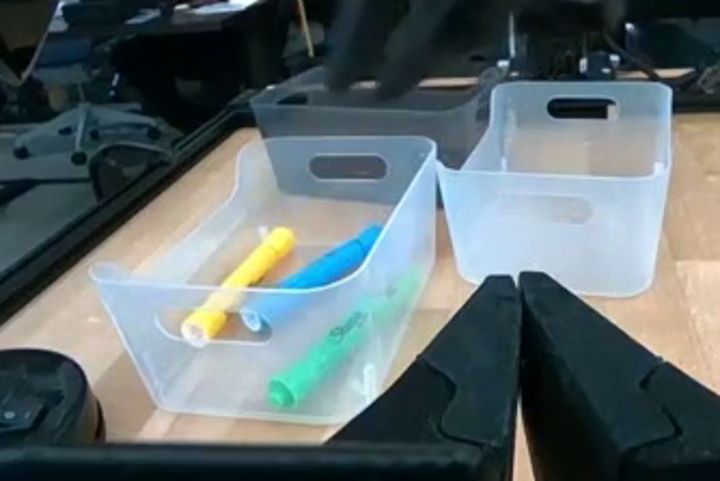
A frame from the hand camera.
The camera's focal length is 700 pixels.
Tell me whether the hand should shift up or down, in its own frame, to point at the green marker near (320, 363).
To aim directly at the green marker near (320, 363), the end effector must shift, in its own frame, down.
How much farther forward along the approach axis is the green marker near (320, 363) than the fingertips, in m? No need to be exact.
Projected onto the approach axis, the distance from the fingertips to the green marker near (320, 363) comes to 0.18 m.
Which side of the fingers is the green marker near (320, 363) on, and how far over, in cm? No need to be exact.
The arm's lateral step to align the jaws with the green marker near (320, 363) is 7 cm left.
